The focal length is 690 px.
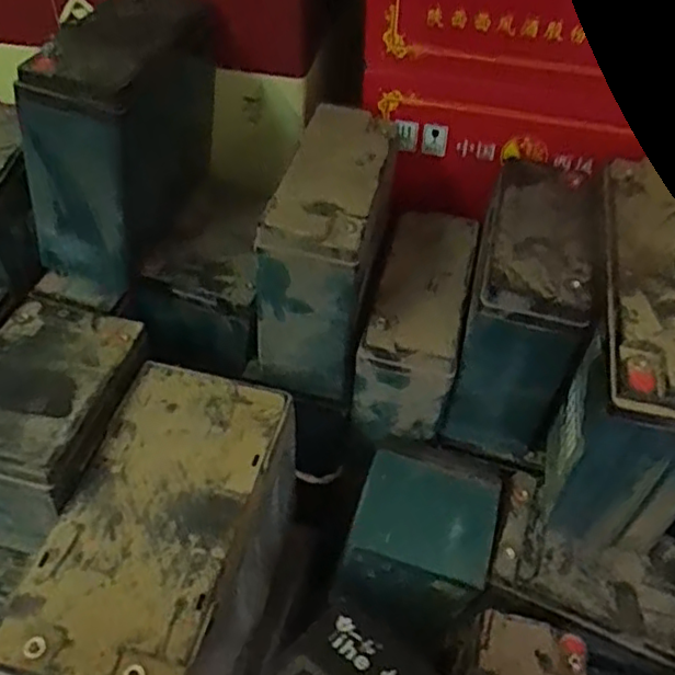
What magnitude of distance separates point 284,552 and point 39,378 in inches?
10.37

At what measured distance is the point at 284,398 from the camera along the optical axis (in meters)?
0.500

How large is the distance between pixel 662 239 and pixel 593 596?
0.254m

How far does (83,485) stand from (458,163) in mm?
411

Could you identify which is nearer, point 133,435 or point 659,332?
point 659,332

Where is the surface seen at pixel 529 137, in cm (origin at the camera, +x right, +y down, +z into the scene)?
(16.5, -17.2, 59.4)

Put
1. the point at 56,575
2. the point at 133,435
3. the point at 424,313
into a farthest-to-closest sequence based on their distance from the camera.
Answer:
1. the point at 424,313
2. the point at 133,435
3. the point at 56,575

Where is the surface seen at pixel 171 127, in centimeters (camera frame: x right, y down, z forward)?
(-12.6, -15.9, 52.5)

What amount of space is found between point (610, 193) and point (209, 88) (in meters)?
0.338

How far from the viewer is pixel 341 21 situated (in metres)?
0.622

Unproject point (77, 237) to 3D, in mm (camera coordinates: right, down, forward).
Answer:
(-200, -77, 532)

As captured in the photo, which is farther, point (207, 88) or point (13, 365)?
point (207, 88)

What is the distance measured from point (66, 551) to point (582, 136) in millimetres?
503

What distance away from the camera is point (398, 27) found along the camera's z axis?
0.556 metres

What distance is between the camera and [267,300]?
51.0 cm

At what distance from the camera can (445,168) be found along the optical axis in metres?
0.630

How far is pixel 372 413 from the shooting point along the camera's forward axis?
0.564 meters

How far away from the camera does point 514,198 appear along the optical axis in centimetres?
53.2

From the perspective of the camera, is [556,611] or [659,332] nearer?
[659,332]

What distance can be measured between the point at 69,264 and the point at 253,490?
0.821 feet

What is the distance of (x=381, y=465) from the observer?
0.528 m

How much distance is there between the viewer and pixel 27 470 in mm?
423

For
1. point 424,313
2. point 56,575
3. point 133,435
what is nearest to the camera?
point 56,575
